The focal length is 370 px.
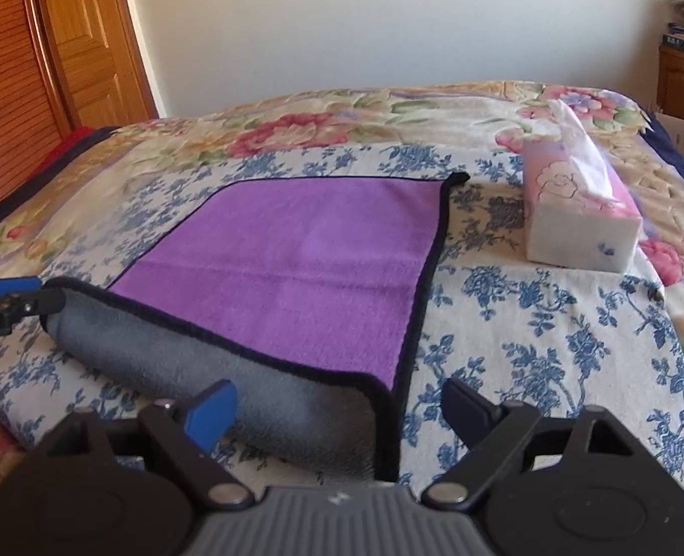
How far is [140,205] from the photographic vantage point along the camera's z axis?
493mm

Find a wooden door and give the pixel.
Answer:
[10, 67]

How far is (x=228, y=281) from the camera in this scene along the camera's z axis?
29.1 cm

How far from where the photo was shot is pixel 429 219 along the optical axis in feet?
1.060

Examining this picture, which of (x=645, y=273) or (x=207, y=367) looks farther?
(x=645, y=273)

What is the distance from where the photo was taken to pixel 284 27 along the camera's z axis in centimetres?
140.0

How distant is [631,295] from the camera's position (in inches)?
8.53

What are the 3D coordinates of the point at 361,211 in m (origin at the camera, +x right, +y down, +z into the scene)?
(0.018, -0.063, 0.352)

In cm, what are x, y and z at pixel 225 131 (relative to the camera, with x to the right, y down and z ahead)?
(-27.2, -34.5, 80.0)

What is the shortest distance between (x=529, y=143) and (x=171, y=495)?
15.28 inches

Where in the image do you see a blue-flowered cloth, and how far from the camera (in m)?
(564, 319), 0.214 m

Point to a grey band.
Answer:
[217, 364]

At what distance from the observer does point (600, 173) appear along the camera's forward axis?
8.74 inches

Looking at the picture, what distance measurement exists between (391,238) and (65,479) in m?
0.285

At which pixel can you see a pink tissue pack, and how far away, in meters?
(585, 218), 0.224 meters

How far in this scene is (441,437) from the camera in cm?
16.8

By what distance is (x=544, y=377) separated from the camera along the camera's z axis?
7.20 inches

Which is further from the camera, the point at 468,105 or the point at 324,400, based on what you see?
the point at 468,105

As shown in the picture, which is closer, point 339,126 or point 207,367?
point 207,367

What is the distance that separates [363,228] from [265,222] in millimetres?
103

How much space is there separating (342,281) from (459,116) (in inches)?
21.39
